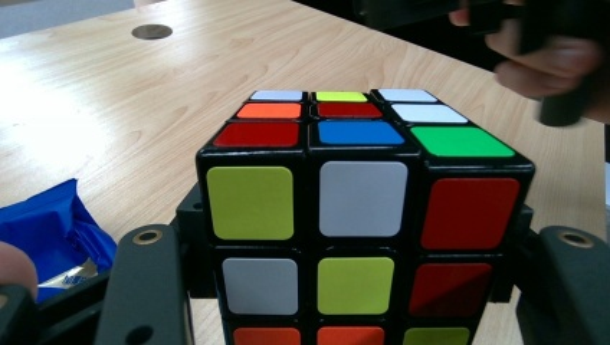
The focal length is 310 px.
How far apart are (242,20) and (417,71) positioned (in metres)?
0.26

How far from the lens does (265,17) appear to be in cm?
47.4

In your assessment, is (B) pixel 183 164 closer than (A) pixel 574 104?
No

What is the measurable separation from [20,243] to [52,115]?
0.16 metres

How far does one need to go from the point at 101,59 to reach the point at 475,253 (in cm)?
40.4

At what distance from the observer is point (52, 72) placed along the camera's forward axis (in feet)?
1.03

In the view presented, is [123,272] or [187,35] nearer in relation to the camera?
[123,272]

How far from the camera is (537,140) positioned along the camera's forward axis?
320mm

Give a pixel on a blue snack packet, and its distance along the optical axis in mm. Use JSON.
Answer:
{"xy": [49, 230], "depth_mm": 158}

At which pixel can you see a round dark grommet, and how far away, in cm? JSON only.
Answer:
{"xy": [151, 30], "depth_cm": 40.5}

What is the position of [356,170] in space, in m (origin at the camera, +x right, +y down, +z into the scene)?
(0.010, 0.000, 0.060)

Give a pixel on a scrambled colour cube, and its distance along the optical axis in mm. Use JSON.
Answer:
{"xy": [357, 216], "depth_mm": 64}

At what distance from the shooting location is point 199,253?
0.254 ft

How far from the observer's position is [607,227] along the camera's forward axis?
241mm

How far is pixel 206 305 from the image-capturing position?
0.17 meters

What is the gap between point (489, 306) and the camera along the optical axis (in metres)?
0.19

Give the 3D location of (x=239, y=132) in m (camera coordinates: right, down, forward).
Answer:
(-0.014, -0.008, 0.067)

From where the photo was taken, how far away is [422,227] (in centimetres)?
6.4

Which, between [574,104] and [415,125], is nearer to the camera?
[415,125]

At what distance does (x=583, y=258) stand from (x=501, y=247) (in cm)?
1.4
